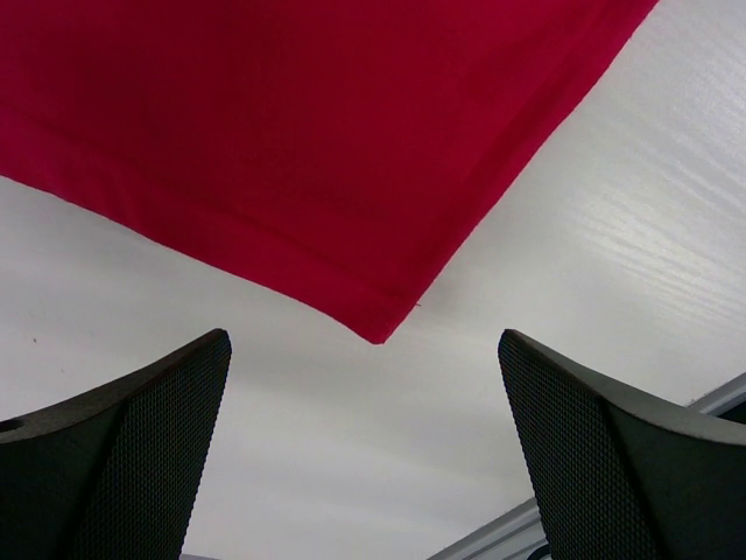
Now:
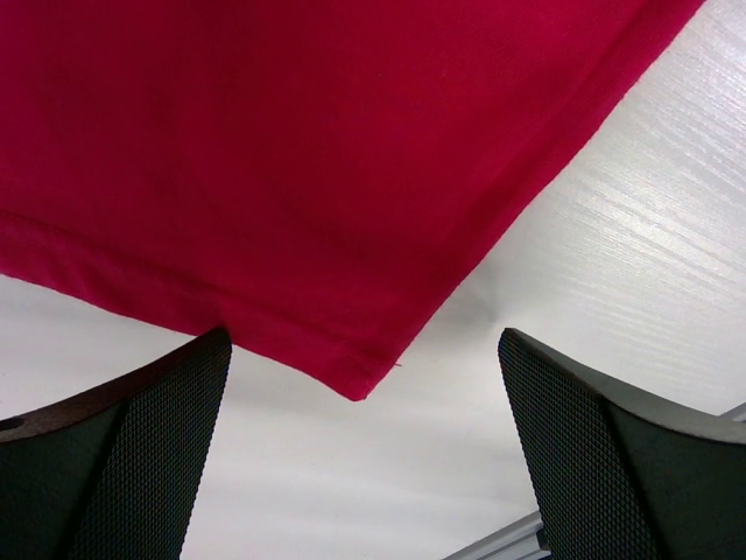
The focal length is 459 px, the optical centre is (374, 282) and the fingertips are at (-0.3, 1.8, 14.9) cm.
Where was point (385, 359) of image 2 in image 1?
[405, 300]
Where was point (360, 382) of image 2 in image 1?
[380, 323]
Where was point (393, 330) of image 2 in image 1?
[413, 270]
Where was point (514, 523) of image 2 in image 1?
[519, 506]
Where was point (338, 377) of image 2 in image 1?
[358, 318]
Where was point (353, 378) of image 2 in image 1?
[373, 320]
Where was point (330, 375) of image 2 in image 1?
[350, 315]
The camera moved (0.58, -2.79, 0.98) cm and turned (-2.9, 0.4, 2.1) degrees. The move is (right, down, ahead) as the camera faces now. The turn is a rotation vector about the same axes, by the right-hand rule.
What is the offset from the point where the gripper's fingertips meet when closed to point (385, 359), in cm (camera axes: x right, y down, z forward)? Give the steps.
Same point in image 1: (405, 300)
Lens distortion: small
With the camera's turn undone = (405, 300) rotated by (2.9, -0.4, -2.1) degrees = (402, 276)
Shift in y = 276 − 359 = -83 px
Pixels from centre = 276 − 282 = -6 px
Depth = (focal length × move down − pixels from centre × move ahead) ÷ shift = (459 × (-2.79) − (-6) × 0.98) ÷ (-83) = (-1280.61 − (-5.88)) ÷ (-83) = -1274.73 ÷ (-83) = 15.4 cm
Right of the camera = (x − centre x) × depth ÷ focal length = (385 − 374) × 15.4 ÷ 459 = 0.4 cm
Down from the camera = (y − centre y) × depth ÷ focal length = (359 − 282) × 15.4 ÷ 459 = 2.6 cm
From the fingertips = (right, down, depth) − fingertips = (0.4, 2.6, 15.4) − (-0.3, 1.8, 14.9) = (0.7, 0.8, 0.5) cm
Would the fingertips close on that exact spot? yes
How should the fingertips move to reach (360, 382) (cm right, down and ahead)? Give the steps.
Same point in image 1: (380, 323)
Lens distortion: small
With the camera's turn undone = (380, 323) rotated by (2.9, -0.4, -2.1) degrees = (378, 299)
Shift in y = 299 − 382 = -83 px
Pixels from centre = 299 − 282 = 17 px
Depth = (focal length × move down − pixels from centre × move ahead) ÷ shift = (459 × (-2.79) − 17 × 0.98) ÷ (-83) = (-1280.61 − 16.66) ÷ (-83) = -1297.27 ÷ (-83) = 15.6 cm
Right of the camera = (x − centre x) × depth ÷ focal length = (360 − 374) × 15.6 ÷ 459 = -0.5 cm
Down from the camera = (y − centre y) × depth ÷ focal length = (382 − 282) × 15.6 ÷ 459 = 3.4 cm
From the fingertips = (right, down, depth) − fingertips = (-0.5, 3.4, 15.6) − (-0.3, 1.8, 14.9) = (-0.2, 1.6, 0.7) cm
Would the fingertips close on that exact spot? maybe
